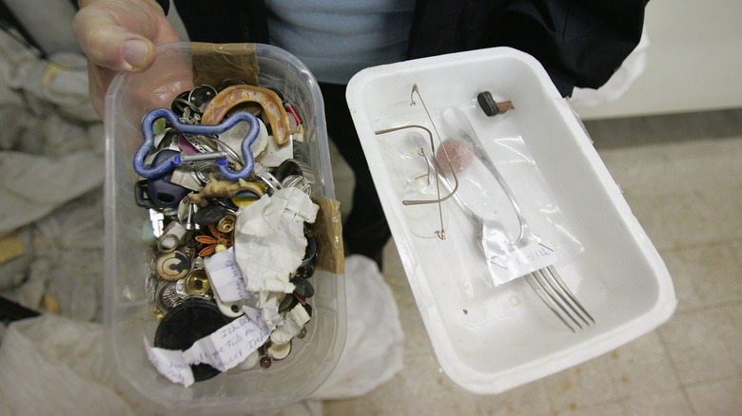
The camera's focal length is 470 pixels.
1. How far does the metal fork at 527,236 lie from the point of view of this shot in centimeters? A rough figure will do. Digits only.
35
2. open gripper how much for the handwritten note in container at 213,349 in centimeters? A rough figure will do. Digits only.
3
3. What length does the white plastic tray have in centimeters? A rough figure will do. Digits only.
24
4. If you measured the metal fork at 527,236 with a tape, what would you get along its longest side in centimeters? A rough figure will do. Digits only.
18
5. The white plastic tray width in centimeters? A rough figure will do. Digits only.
16
